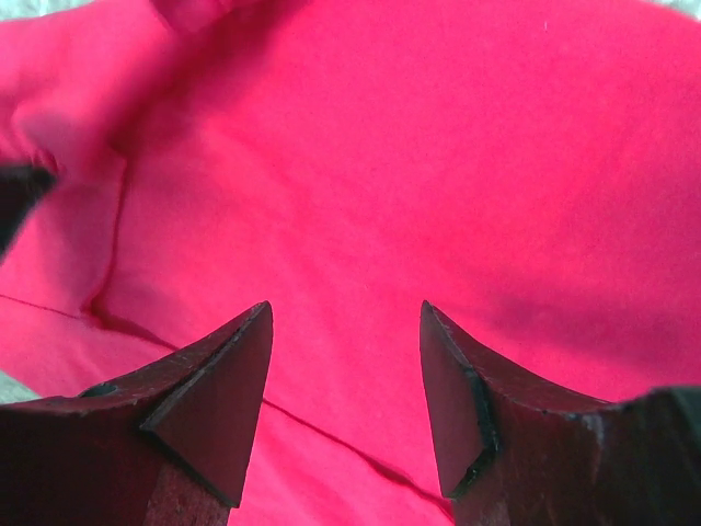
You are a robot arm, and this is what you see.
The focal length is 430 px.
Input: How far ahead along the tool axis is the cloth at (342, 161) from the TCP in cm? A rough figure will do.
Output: 8
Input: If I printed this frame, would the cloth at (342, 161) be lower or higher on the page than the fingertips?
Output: higher
